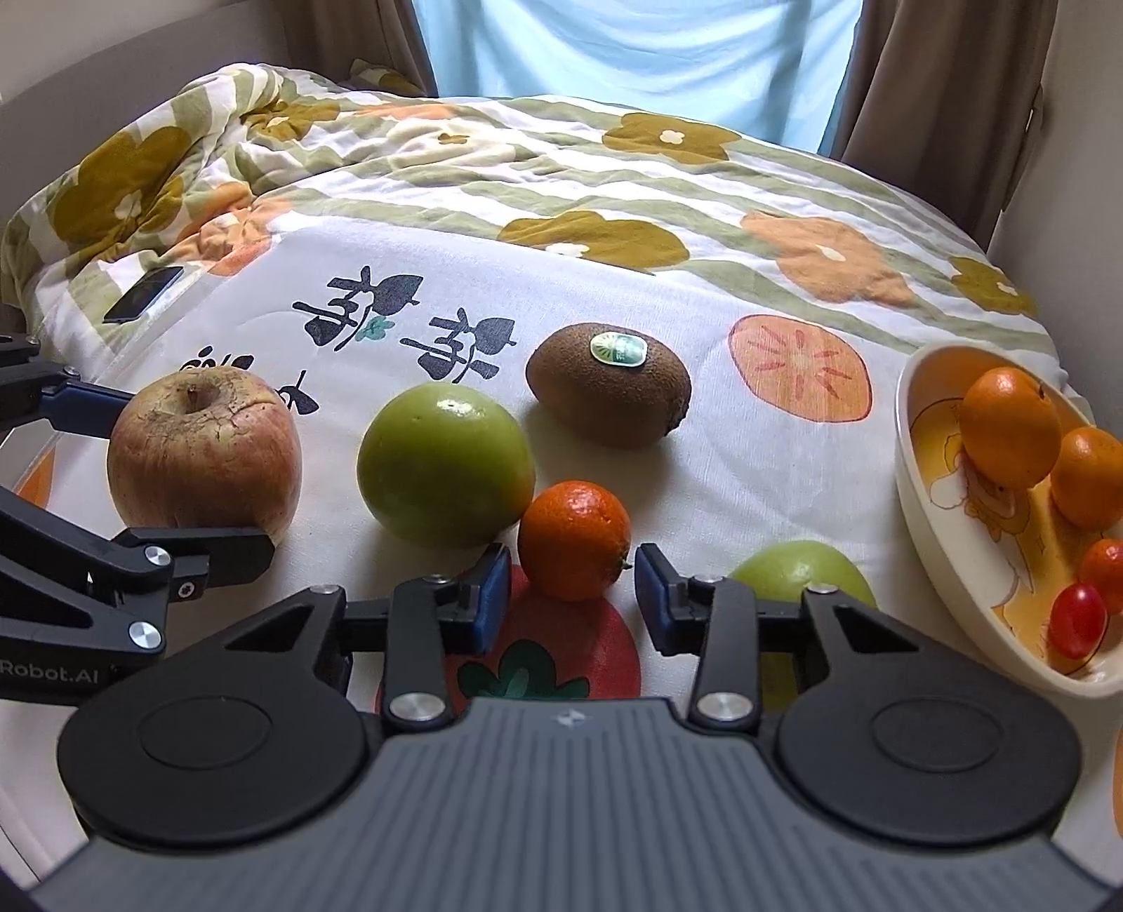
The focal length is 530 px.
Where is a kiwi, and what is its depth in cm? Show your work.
Location: (622, 407)
Edge pixels: (531, 356), (685, 411)
Size in the image = √((685 - 531)² + (411 - 356)²) = 164 px
Physical size ≈ 6.3 cm
Depth = focal length × physical size / size in the image = 530 × 6.3 / 164 = 20.4 cm
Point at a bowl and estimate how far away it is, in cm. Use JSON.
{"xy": [1000, 552], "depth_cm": 17.1}
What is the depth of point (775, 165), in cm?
89.7
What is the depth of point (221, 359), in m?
0.227
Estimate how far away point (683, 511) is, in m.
0.189
